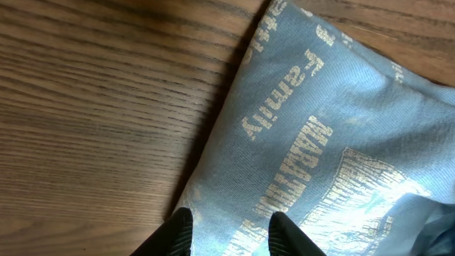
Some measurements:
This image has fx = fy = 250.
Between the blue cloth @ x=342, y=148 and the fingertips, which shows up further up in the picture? the blue cloth @ x=342, y=148
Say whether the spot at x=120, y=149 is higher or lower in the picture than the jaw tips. higher
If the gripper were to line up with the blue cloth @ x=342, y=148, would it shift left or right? right
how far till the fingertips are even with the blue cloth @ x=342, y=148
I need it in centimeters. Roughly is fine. approximately 3 cm
